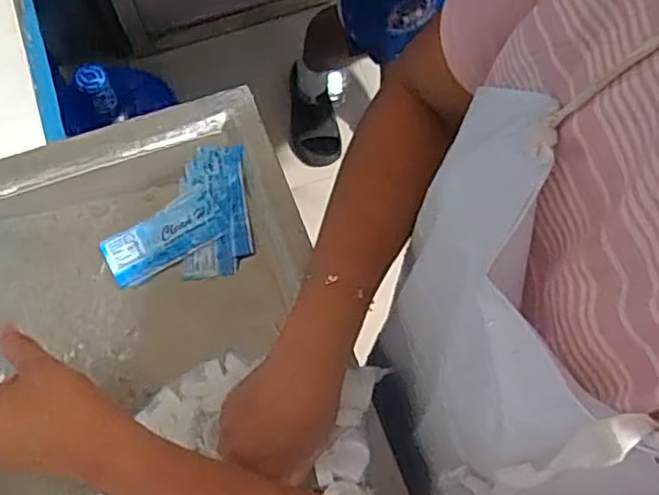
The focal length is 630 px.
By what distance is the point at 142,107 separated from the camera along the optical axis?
48.95 inches

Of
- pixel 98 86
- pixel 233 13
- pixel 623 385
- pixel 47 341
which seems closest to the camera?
pixel 623 385

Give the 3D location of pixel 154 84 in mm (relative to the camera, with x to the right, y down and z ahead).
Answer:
(-344, -320, 1231)

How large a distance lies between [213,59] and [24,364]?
4.799ft

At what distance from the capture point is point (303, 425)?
426 millimetres

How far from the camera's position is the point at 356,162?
1.522 feet

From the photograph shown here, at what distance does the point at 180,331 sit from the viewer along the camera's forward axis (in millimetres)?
534

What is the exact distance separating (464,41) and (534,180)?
0.471 ft

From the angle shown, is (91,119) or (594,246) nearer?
(594,246)

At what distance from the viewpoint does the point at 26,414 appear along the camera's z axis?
37.4 cm

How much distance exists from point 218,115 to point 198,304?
0.188 meters

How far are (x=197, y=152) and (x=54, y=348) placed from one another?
0.214m

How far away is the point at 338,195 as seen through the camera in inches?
18.30

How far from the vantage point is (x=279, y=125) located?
179.6 centimetres

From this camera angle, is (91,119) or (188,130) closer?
(188,130)

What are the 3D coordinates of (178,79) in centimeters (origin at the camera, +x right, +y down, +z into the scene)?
(-41.6, -46.3, 172.3)

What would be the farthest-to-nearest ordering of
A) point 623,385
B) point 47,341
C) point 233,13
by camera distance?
point 233,13
point 47,341
point 623,385

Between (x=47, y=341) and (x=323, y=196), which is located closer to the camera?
(x=47, y=341)

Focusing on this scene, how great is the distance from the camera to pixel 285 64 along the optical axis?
5.891 ft

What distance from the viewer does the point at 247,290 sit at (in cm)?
54.4

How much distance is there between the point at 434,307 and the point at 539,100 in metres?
0.146

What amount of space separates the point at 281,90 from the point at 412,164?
1431mm

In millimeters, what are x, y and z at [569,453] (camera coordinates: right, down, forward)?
(92, 79, 240)
